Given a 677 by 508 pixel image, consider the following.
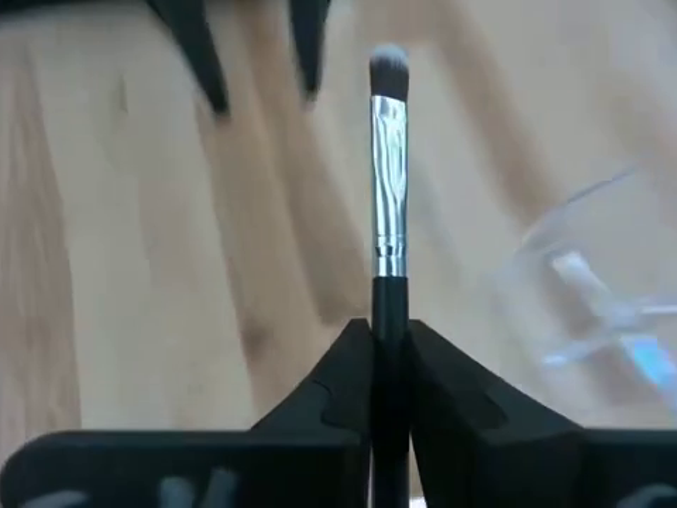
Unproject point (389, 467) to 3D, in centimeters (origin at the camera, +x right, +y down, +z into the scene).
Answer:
(1.0, 4.1, 8.7)

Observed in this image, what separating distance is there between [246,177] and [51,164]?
0.126m

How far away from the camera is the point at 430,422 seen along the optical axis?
0.077 m

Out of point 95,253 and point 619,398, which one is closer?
point 619,398

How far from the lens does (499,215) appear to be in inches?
11.30

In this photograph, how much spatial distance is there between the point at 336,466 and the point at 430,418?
0.045 m

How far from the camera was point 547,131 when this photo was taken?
12.32 inches

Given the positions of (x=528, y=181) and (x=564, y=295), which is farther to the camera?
(x=528, y=181)

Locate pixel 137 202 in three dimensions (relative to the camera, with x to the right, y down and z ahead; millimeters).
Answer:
(-125, -32, 284)

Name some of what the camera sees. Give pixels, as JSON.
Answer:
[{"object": "slim makeup brush", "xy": [382, 212]}]

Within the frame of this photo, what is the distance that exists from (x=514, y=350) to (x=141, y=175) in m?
0.249

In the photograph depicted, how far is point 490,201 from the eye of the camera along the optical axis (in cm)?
29.0

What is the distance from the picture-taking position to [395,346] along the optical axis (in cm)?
9.4

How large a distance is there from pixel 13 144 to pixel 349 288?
240 mm

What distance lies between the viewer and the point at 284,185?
292mm

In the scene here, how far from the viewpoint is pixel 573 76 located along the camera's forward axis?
333mm

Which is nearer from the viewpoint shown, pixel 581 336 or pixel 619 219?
pixel 581 336

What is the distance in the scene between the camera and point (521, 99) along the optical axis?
324 mm
